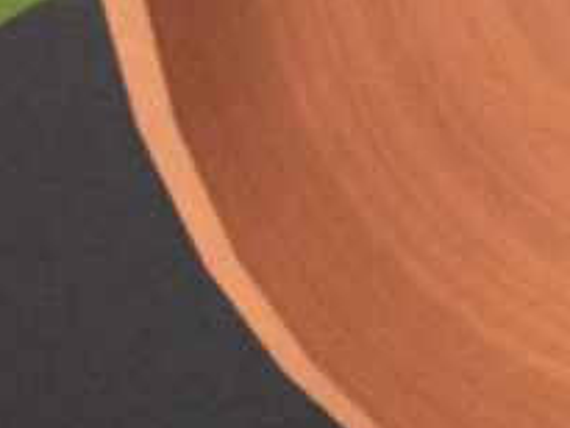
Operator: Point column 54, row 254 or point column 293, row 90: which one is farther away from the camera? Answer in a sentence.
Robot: It's point column 54, row 254.
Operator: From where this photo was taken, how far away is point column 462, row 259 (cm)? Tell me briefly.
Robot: 12.9 centimeters, roughly.
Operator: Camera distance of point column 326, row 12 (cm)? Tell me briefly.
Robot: Close to 11.4 centimeters.
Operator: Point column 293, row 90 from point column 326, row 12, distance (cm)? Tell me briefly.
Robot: Roughly 1.1 centimeters.
